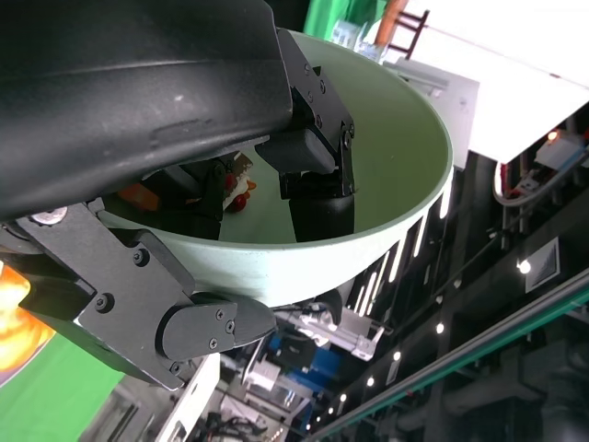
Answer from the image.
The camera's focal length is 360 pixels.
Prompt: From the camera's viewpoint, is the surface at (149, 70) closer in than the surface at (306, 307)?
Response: yes

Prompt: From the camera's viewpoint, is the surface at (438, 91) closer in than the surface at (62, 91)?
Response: no

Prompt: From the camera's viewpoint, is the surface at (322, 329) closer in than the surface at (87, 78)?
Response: no

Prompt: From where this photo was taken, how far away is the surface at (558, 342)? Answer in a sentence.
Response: The surface at (558, 342) appears at a camera distance of 322 centimeters.

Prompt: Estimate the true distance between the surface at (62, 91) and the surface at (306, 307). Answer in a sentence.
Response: The surface at (306, 307) lies at a distance from the surface at (62, 91) of about 265 centimeters.

